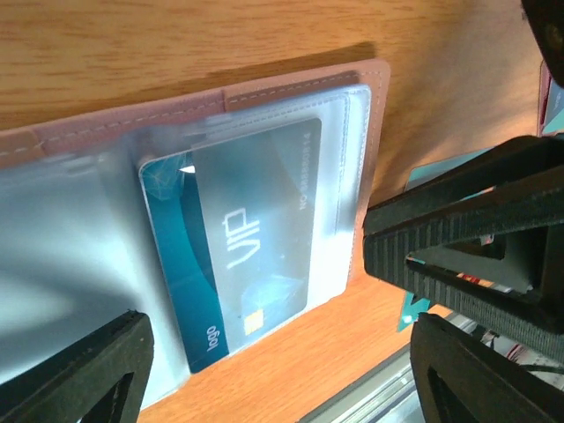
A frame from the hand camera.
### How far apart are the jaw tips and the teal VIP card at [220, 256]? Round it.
3cm.

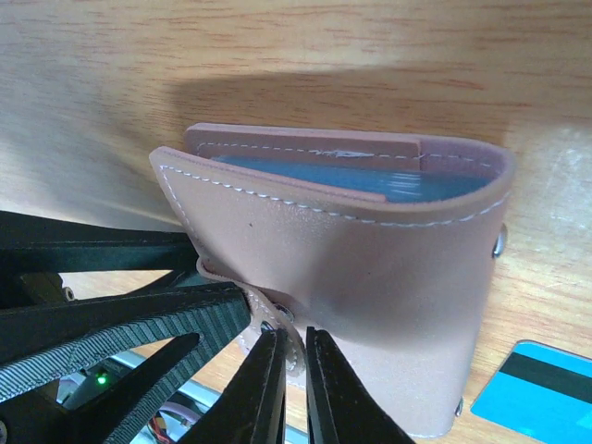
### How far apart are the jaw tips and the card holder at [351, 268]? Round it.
4cm.

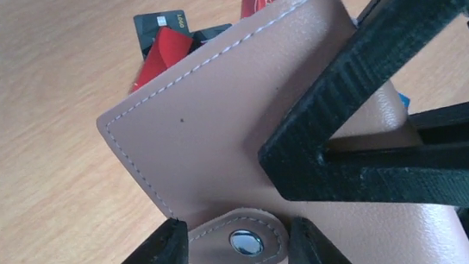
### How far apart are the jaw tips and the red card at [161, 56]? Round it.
29cm.

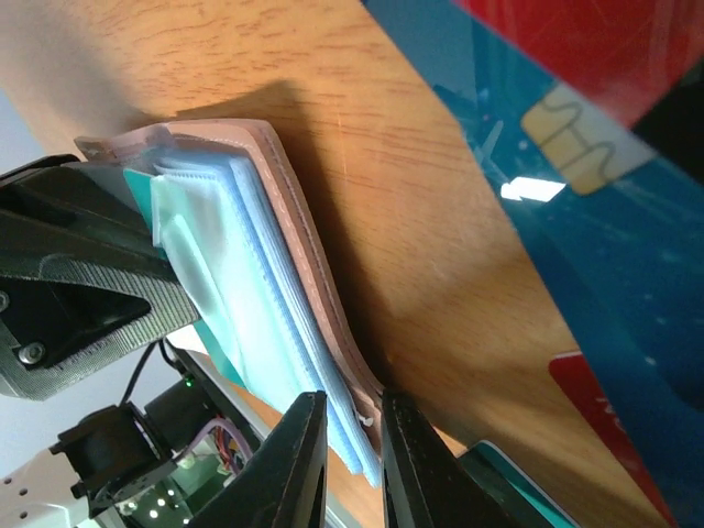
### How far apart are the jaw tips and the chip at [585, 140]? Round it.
8cm.

